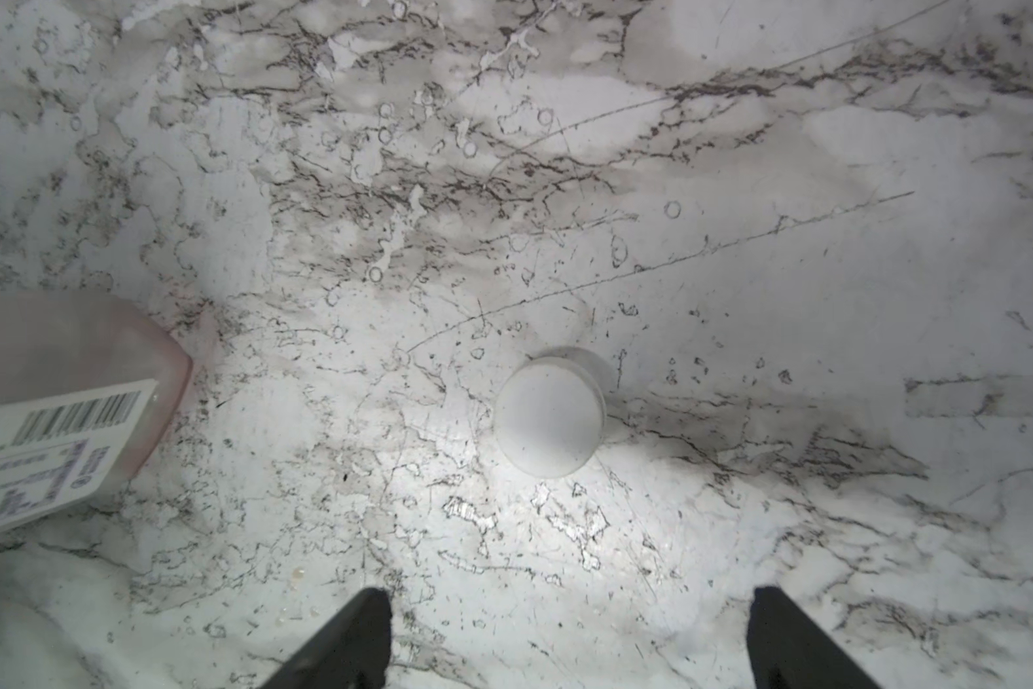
What's the white cap's width?
I'd estimate 3.7 cm.
How long would a straight line from the pink-tinted bottle near (75, 372) to the white cap near (550, 405) be?
Somewhere around 14.3 cm.
